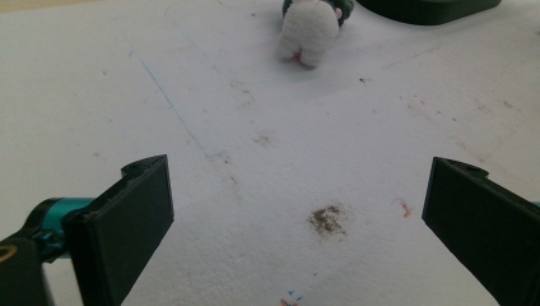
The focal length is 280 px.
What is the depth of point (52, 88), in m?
0.217
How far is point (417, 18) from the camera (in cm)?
35.3
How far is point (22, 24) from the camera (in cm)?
26.6
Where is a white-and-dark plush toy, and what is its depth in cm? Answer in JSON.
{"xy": [313, 19], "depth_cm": 23.5}
